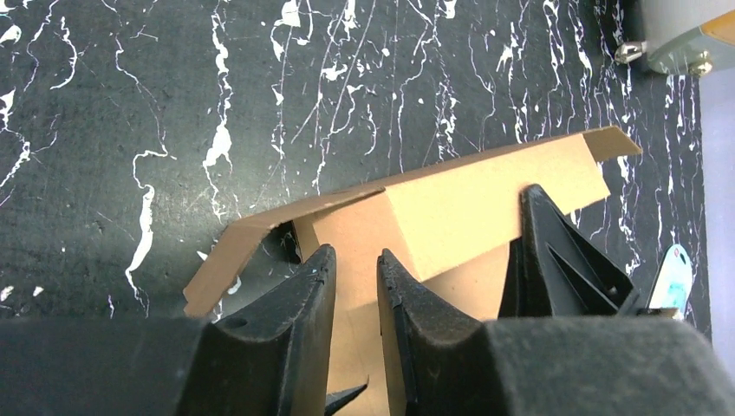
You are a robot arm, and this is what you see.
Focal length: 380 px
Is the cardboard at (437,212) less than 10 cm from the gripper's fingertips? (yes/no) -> Yes.
